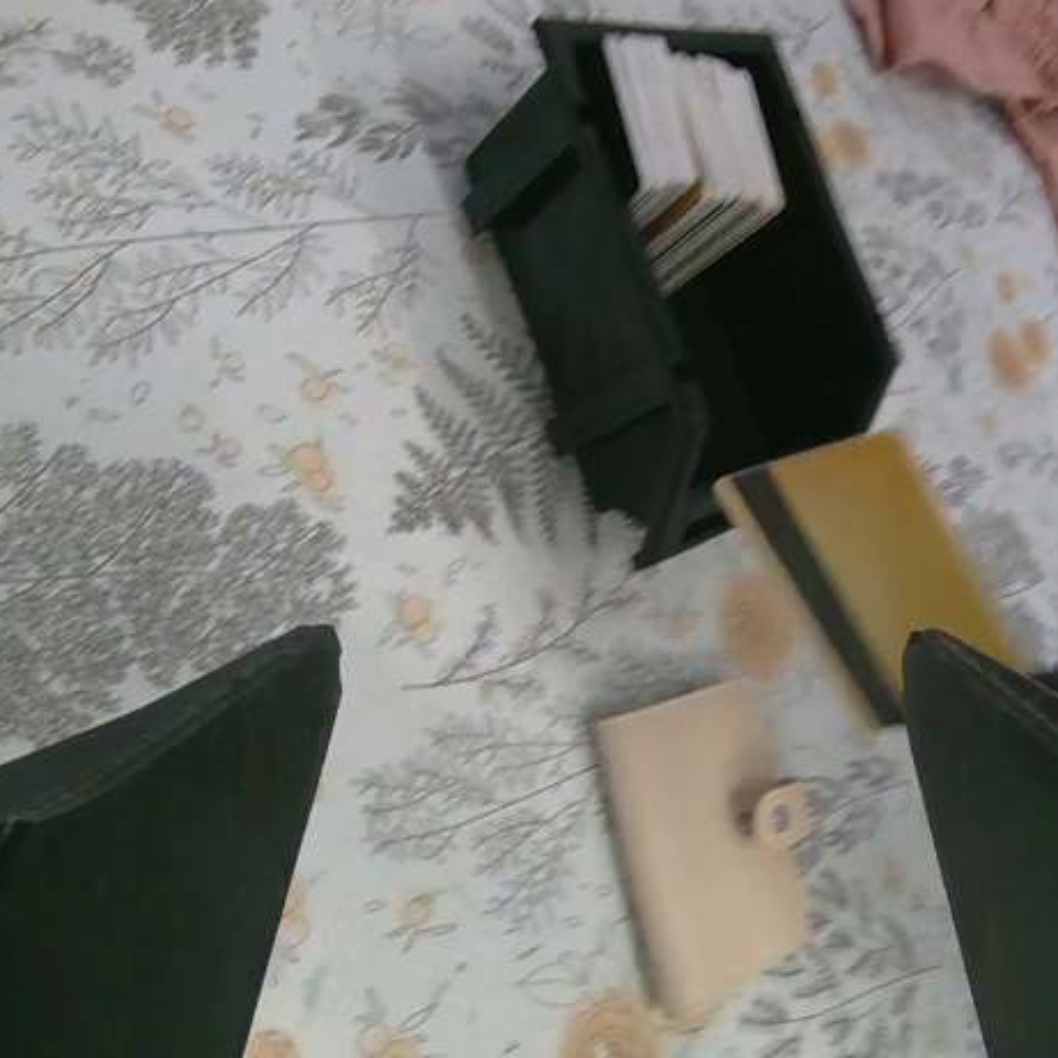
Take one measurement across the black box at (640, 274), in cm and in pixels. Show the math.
Actual size ≈ 12.8 cm
Edge pixels: (527, 318), (831, 202)
Size in the image = √((831 - 527)² + (318 - 202)²) = 325 px
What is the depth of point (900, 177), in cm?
57.1
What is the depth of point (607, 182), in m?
0.32
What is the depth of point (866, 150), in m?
0.56
